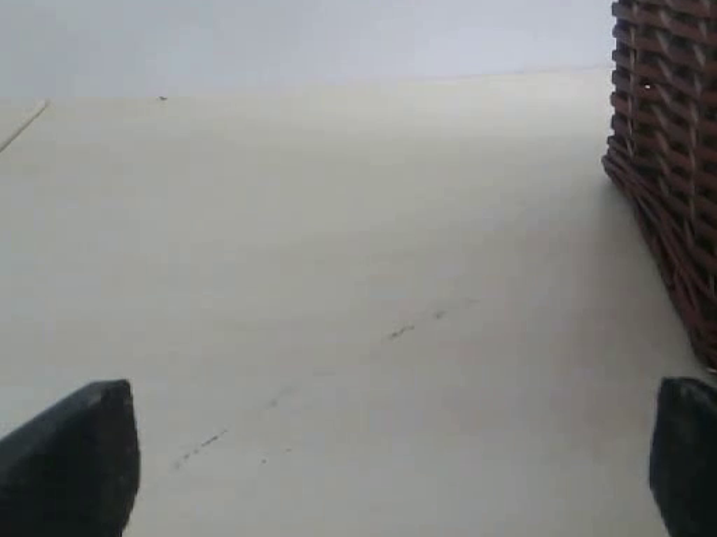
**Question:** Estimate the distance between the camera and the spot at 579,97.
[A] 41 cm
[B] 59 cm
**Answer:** B

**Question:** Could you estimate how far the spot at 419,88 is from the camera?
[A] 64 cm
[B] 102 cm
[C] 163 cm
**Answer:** A

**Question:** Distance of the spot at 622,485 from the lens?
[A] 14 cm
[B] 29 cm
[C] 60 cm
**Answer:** B

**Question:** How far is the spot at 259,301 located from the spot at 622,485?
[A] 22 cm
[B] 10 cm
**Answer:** A

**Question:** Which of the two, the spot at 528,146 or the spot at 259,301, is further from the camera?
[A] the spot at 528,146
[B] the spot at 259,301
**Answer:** A

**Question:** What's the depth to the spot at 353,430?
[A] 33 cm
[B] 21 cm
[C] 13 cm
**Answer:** A

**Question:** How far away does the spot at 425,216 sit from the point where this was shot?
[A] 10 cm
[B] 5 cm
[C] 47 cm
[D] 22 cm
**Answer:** C

